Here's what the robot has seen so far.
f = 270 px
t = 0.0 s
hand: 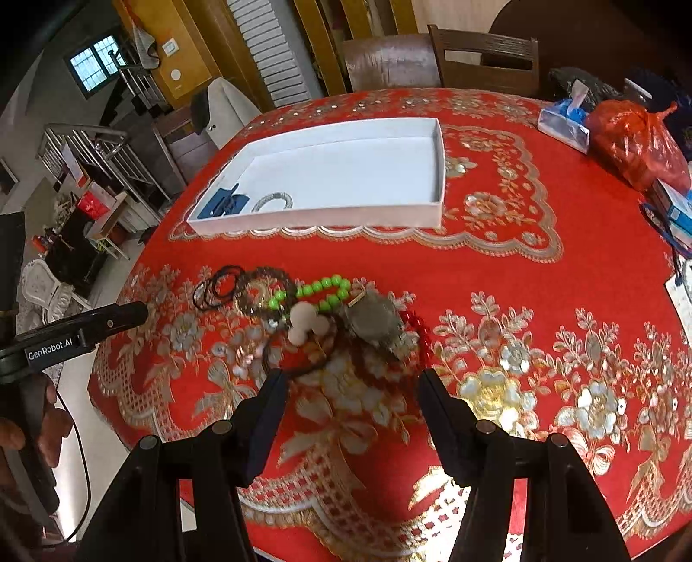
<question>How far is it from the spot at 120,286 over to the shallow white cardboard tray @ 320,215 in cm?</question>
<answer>260.8 centimeters.</answer>
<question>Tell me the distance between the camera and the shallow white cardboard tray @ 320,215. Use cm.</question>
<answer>26.1 centimeters.</answer>
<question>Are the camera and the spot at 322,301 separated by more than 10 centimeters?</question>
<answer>Yes.</answer>
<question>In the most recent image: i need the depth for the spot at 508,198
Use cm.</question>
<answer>24.5 centimeters.</answer>
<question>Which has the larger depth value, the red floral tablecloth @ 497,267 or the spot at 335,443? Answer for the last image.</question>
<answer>The red floral tablecloth @ 497,267.</answer>
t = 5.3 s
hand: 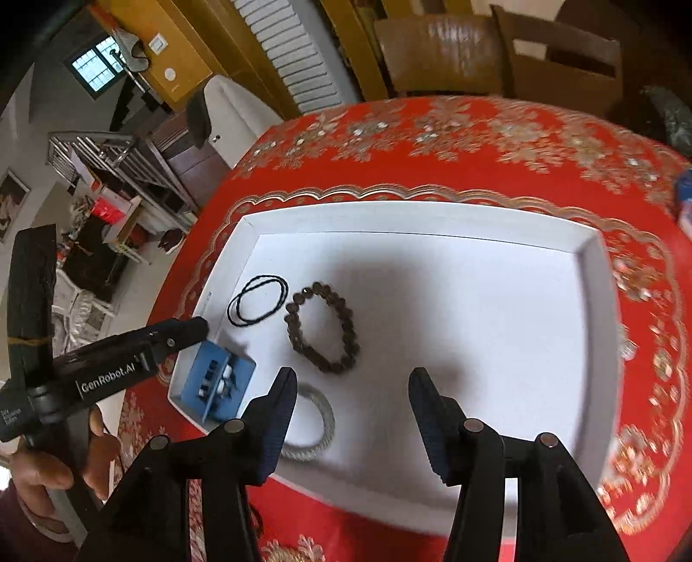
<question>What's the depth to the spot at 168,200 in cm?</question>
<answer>172.4 centimeters.</answer>
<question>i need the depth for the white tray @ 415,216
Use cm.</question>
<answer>20.0 centimeters.</answer>
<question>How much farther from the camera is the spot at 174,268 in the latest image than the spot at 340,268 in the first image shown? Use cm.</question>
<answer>9.5 centimeters.</answer>
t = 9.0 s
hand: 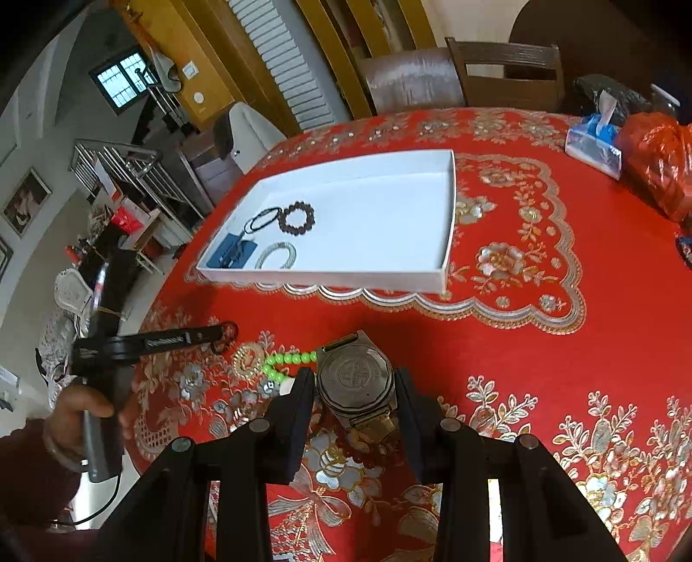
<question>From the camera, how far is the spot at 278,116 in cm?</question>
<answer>97.6 centimeters.</answer>
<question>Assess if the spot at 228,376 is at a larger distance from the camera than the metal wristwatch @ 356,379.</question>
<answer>Yes.</answer>
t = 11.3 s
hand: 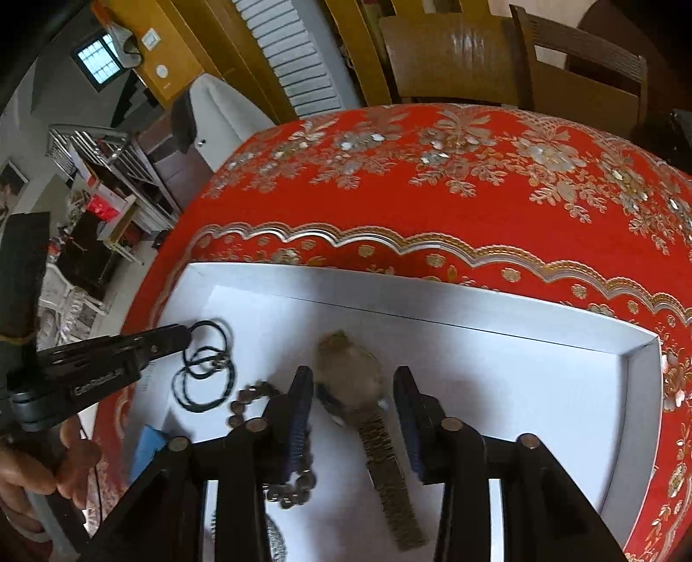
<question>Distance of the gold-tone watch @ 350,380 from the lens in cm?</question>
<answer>11.9 centimeters.</answer>
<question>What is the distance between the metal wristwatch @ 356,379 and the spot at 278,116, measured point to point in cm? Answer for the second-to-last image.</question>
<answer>129.8 centimeters.</answer>
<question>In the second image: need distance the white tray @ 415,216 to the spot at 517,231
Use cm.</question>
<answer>8.4 centimeters.</answer>
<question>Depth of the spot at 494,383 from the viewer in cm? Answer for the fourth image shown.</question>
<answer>12.1 centimeters.</answer>
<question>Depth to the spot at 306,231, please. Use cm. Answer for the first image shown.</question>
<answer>28.6 centimeters.</answer>
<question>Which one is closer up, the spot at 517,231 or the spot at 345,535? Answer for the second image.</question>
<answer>The spot at 345,535.</answer>
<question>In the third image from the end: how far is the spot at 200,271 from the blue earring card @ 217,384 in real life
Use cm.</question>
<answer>18.5 centimeters.</answer>
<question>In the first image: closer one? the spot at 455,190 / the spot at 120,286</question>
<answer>The spot at 455,190.</answer>
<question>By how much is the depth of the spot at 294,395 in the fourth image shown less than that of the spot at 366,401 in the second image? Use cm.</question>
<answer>8.1 centimeters.</answer>
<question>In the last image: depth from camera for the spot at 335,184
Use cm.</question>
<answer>23.5 centimeters.</answer>
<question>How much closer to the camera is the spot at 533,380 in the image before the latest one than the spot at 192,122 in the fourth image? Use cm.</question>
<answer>35.2 centimeters.</answer>
